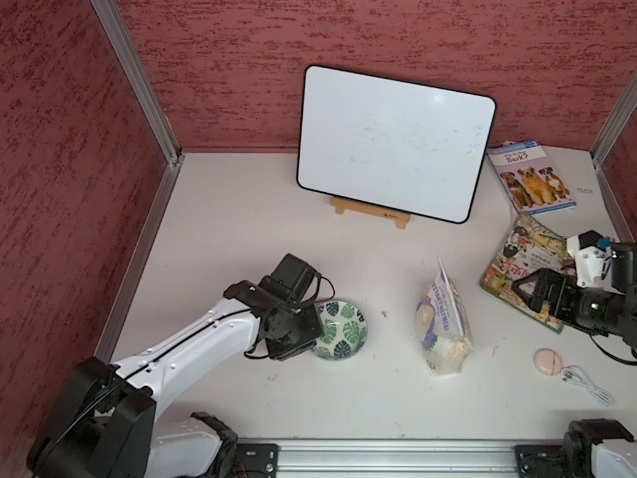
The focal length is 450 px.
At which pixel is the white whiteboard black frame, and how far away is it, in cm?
(413, 151), 97.5 cm
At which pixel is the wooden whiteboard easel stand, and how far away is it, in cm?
(402, 220), 105.1 cm
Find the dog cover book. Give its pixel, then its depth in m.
(534, 186), 1.131 m
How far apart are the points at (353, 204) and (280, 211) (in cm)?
19.0
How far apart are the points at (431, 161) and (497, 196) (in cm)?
26.6
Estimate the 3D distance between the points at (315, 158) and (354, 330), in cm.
40.1
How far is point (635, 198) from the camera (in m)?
1.111
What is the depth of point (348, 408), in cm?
82.1
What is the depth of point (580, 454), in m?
0.670
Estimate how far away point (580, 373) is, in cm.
84.2
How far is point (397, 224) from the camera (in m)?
1.077
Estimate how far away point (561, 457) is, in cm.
74.3
